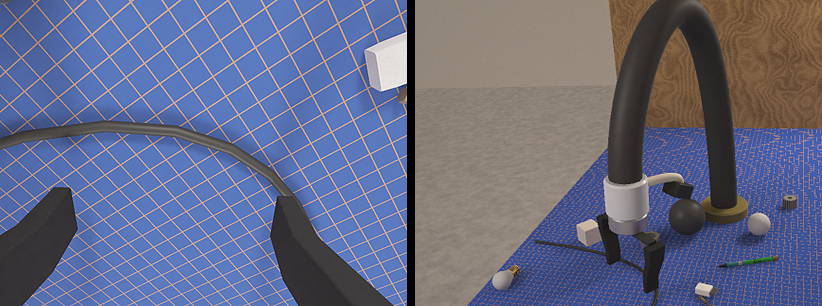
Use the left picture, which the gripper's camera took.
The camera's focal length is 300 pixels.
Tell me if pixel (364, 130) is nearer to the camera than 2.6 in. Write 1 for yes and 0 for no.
0

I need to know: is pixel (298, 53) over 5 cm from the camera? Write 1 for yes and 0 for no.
1

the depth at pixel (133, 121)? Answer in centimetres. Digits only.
13.8

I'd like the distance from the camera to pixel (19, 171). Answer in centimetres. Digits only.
15.2

